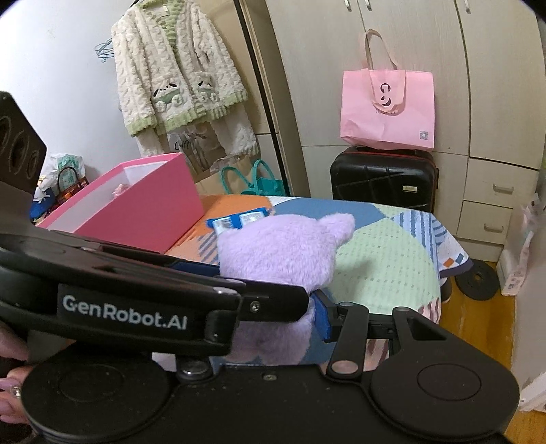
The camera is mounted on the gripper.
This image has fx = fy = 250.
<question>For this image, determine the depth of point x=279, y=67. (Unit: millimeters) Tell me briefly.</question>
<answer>Estimated at 996 millimeters.</answer>
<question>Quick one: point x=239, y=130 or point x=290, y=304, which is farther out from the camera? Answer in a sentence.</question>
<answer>Point x=239, y=130 is further.</answer>
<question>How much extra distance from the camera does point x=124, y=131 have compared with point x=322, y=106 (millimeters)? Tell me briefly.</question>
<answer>418 millimeters farther.</answer>
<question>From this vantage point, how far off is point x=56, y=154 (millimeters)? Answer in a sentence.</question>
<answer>The depth is 993 millimeters.</answer>
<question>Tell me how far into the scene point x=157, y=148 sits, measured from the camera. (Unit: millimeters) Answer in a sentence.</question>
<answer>It's roughly 953 millimeters from the lens.</answer>
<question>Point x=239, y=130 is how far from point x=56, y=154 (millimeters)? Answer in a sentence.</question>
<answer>That's roughly 1056 millimeters.</answer>
